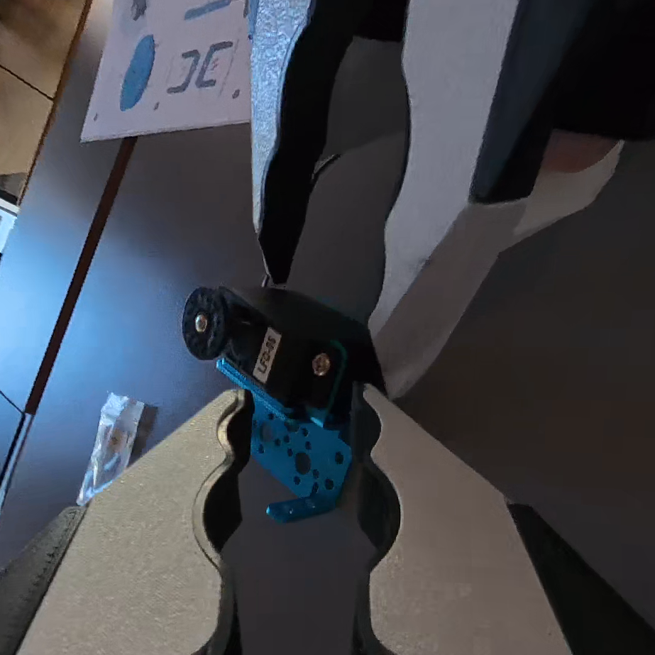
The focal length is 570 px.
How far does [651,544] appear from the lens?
0.407ft

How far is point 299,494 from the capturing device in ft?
0.620

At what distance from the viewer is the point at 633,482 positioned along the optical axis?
0.433 ft

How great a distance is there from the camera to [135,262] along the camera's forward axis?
1.096ft

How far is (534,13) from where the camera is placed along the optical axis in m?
0.101

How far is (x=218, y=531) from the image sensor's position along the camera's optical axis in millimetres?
98

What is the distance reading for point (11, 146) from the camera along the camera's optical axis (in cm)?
348.7

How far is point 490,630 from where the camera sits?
6.8 cm

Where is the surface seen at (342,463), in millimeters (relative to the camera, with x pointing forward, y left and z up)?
(180, -5, -46)

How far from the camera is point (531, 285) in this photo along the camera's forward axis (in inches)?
6.68
